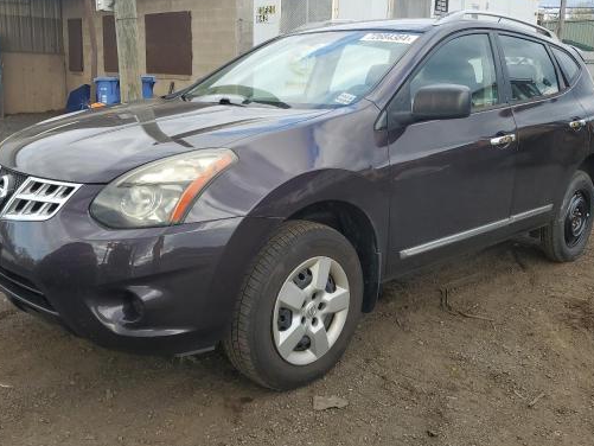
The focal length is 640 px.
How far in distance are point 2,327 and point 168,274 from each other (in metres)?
1.69

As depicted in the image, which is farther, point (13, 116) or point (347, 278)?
point (13, 116)

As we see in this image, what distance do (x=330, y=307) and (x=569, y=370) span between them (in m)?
1.32

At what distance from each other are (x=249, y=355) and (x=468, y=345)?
140cm

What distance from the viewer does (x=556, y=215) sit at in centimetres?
461

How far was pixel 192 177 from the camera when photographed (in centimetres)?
250

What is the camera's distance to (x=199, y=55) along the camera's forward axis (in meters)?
13.5

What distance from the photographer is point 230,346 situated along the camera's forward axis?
107 inches

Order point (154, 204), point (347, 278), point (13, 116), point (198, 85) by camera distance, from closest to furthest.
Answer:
1. point (154, 204)
2. point (347, 278)
3. point (198, 85)
4. point (13, 116)

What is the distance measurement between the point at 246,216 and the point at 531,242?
11.4ft

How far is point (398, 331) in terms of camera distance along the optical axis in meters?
3.66

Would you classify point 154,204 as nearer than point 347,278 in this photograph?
Yes

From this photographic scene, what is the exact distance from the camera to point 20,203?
2.64 metres

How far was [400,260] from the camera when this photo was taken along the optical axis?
3310 mm

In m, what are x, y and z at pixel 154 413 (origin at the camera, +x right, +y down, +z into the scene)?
(-0.61, 0.82, 2.80)

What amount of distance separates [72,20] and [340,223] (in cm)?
1670

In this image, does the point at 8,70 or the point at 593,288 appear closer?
the point at 593,288

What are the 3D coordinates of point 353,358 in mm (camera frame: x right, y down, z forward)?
(292, 697, 3313)

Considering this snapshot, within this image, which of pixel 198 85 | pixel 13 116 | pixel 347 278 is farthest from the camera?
pixel 13 116

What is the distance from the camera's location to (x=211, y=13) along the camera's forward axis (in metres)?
13.1

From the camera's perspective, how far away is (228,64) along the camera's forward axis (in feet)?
14.2

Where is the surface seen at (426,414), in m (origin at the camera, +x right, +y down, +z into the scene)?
(0.57, 0.84, 2.83)

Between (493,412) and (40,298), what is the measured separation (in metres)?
1.99
